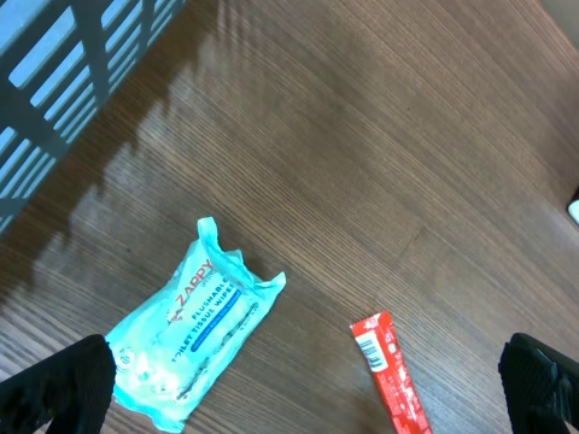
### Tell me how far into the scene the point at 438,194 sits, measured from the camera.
Approximately 13.8 in

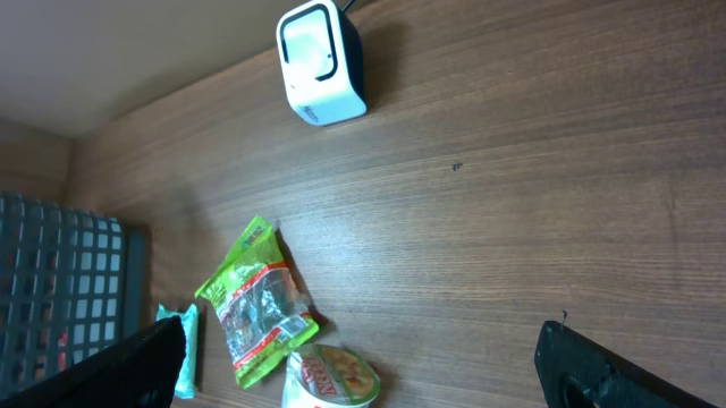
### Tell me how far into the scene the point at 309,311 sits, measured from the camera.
Approximately 17.8 in

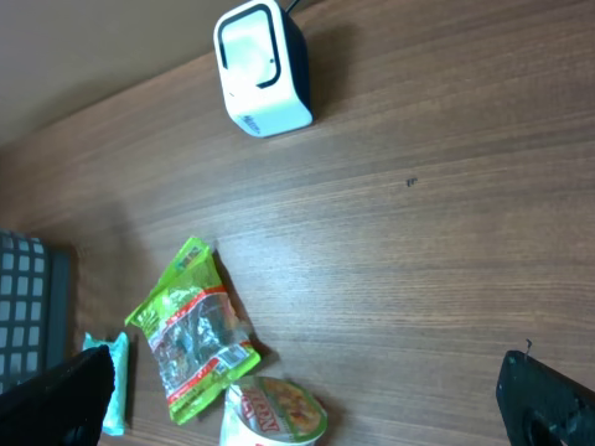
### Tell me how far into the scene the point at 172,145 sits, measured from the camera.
Approximately 22.9 in

